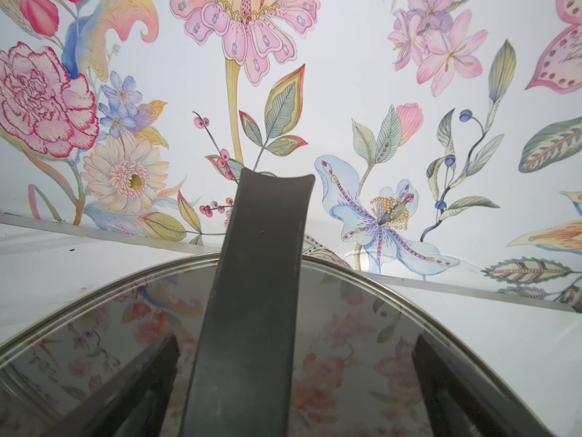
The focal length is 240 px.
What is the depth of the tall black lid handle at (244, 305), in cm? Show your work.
Real size: about 3.0 cm
Edges: (208, 301), (297, 311)
Size in pixels = sqrt((297 - 208)^2 + (311 - 301)^2) = 90 px
Distance from the camera = focal length * real size / size in pixels = 240 * 3.0 / 90 = 8.0 cm
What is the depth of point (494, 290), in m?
0.349
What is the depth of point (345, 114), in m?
0.279
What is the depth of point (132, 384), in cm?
6.8
